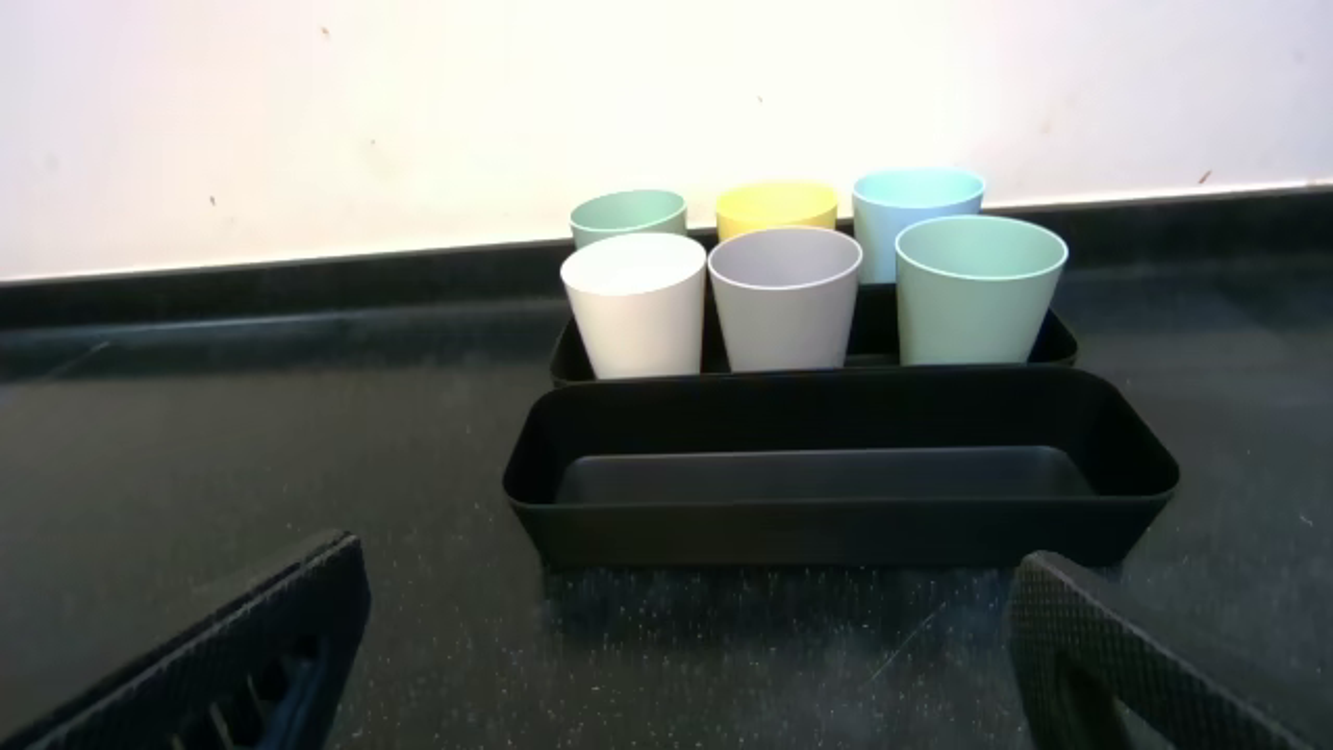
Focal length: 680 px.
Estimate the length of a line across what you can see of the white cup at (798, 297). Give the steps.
Real span ~ 6.6 cm
Opposite edges: (716, 301), (854, 295)
Span in pixels = sqrt((854 - 716)**2 + (301 - 295)**2) = 138 px
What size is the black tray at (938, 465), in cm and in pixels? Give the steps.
Real span ~ 25.9 cm
Opposite edges: (509, 466), (1175, 466)
Span in pixels = 1175 - 509 = 666 px
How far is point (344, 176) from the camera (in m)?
0.507
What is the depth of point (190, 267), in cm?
55.3
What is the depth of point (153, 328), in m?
0.574
